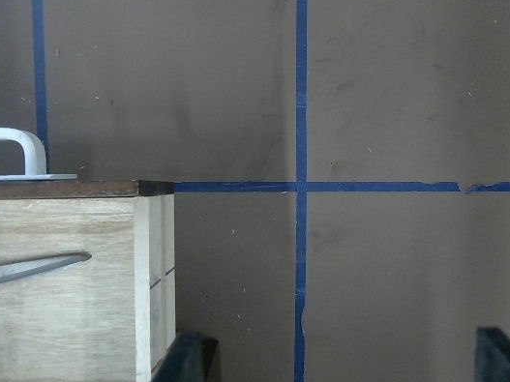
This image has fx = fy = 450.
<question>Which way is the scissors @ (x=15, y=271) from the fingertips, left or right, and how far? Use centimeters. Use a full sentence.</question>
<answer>With respect to the gripper tips, the lateral displacement of the scissors @ (x=15, y=271) is 21.5 centimeters left.</answer>
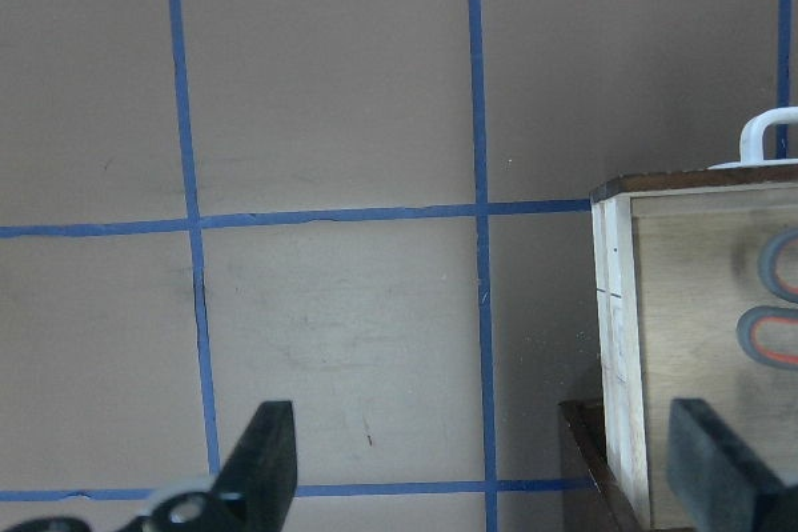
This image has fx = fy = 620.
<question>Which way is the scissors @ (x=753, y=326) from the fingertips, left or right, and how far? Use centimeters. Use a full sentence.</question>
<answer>With respect to the gripper tips, the lateral displacement of the scissors @ (x=753, y=326) is 17.7 centimeters right.</answer>
